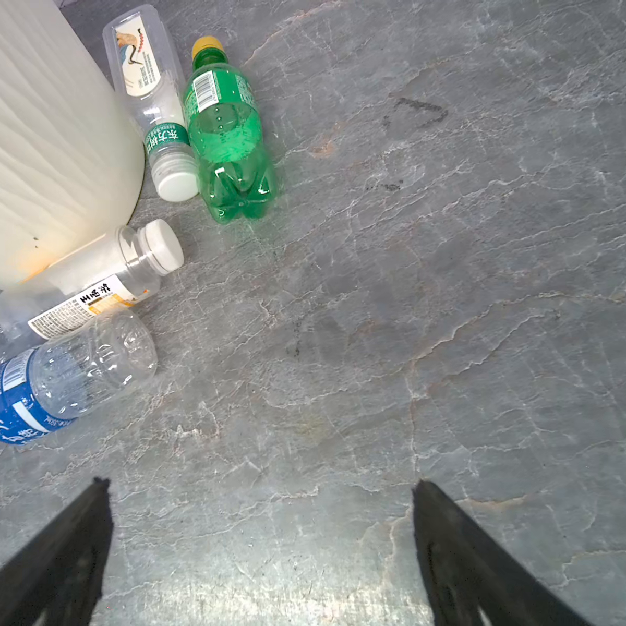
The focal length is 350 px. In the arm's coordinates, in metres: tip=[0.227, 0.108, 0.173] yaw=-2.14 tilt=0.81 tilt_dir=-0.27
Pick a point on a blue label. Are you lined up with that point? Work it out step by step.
Blue label: at (13, 416)
Spot straight below the gripper: (325, 449)
Gap right in the picture ~ -0.213 m
Gap up in the picture ~ 0.021 m
Picture right, in the arm's axes = (cos(yaw), sin(yaw)) = (cos(-2.14), sin(-2.14)) = (-0.539, -0.842)
Picture up, in the arm's axes = (-sin(yaw), cos(yaw)) = (0.842, -0.539)
Move = gap right * picture right + gap up * picture up = -0.213 * (-0.539, -0.842) + 0.021 * (0.842, -0.539) = (0.132, 0.168) m
Goal = tip + move = (0.227, 0.108) + (0.132, 0.168) = (0.359, 0.276) m
Distance to move = sqrt(0.132**2 + 0.168**2) = 0.214 m
Lined up (within 0.02 m)? 0.214 >= 0.02, so no
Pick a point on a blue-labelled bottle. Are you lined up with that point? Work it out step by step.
Blue-labelled bottle: at (48, 385)
Spot straight below the gripper: (325, 449)
Gap right in the picture ~ -0.186 m
Gap up in the picture ~ 0.040 m
Picture right, in the arm's axes = (cos(yaw), sin(yaw)) = (cos(-2.14), sin(-2.14)) = (-0.539, -0.842)
Picture up, in the arm's axes = (-sin(yaw), cos(yaw)) = (0.842, -0.539)
Move = gap right * picture right + gap up * picture up = -0.186 * (-0.539, -0.842) + 0.040 * (0.842, -0.539) = (0.134, 0.135) m
Goal = tip + move = (0.227, 0.108) + (0.134, 0.135) = (0.361, 0.243) m
Distance to move = sqrt(0.134**2 + 0.135**2) = 0.190 m
Lined up (within 0.02 m)? 0.190 >= 0.02, so no
